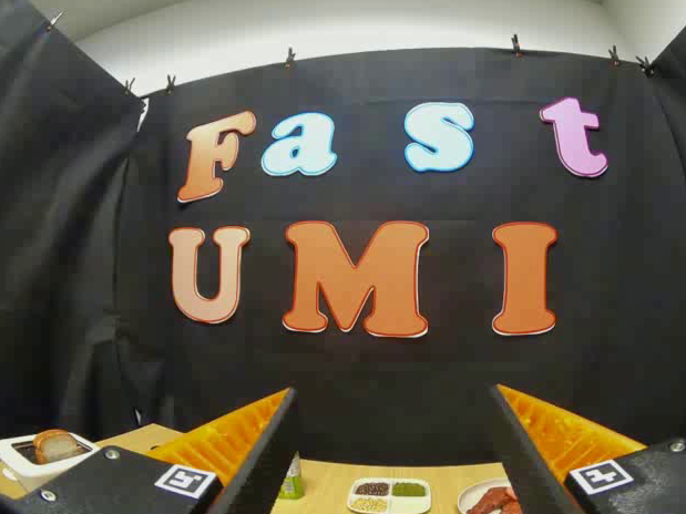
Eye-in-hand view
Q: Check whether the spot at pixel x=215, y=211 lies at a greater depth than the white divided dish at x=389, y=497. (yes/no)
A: Yes.
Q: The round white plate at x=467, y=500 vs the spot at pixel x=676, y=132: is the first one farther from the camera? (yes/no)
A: No.
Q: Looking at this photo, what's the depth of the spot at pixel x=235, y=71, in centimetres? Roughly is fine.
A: Close to 122 centimetres.
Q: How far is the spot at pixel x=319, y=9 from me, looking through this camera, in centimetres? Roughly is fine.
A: Around 169 centimetres.
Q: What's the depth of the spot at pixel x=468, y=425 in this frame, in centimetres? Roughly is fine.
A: 76 centimetres from the camera.
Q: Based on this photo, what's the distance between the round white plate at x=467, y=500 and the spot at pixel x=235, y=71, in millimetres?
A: My estimate is 1670 millimetres.
